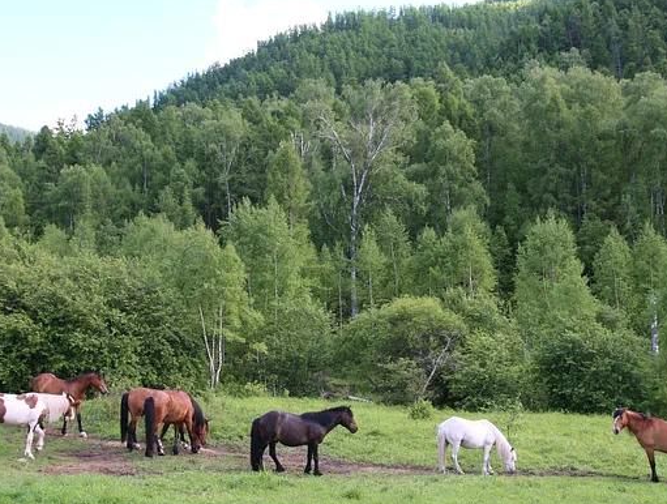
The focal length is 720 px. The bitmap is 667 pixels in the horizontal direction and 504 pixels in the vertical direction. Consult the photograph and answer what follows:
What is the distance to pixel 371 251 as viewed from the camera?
53.5m

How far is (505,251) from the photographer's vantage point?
60186mm

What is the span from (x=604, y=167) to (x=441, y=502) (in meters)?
61.3

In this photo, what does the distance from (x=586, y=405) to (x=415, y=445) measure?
1540 cm

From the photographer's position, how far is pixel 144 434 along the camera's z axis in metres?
20.5

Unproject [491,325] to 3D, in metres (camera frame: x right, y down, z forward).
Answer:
(8.39, 3.92, 38.02)

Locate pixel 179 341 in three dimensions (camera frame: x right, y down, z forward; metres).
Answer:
(-6.87, 3.98, 32.18)

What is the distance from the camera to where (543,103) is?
71.0 m

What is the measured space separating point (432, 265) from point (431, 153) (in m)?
21.4

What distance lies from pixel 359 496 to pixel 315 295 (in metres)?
40.9

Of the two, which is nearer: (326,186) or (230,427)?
(230,427)

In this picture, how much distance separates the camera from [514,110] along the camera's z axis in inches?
3029

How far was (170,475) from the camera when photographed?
15.1 metres

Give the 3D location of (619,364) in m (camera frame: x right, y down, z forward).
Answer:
(13.26, 5.24, 33.10)

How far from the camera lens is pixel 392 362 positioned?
3451 centimetres

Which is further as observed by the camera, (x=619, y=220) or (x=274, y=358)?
(x=619, y=220)

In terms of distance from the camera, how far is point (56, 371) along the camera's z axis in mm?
28459

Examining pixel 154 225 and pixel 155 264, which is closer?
pixel 155 264

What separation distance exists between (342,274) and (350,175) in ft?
40.6

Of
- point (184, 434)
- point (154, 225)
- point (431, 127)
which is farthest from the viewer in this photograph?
point (431, 127)

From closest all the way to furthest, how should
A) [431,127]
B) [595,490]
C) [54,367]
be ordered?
[595,490]
[54,367]
[431,127]

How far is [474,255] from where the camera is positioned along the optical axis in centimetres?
4949

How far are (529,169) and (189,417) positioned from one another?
59.2 metres
